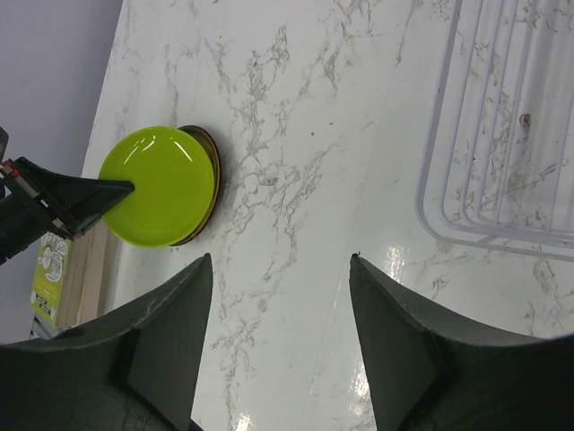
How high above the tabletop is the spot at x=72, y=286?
5.9 cm.
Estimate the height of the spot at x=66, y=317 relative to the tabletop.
6.1 cm.
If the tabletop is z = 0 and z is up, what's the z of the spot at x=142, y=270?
0.0 cm.
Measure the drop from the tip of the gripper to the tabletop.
17.8 cm.
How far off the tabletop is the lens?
29.9 cm.
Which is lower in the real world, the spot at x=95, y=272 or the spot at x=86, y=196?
The spot at x=95, y=272.
